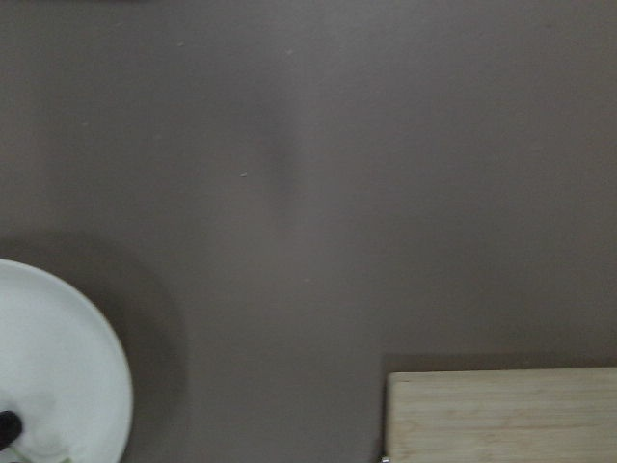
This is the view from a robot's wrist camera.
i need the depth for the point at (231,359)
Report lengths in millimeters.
343 mm.
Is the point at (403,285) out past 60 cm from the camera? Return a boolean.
False
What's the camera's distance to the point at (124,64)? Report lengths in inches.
13.0 in.
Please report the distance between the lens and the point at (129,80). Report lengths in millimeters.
331 mm.
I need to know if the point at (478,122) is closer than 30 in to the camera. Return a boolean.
True
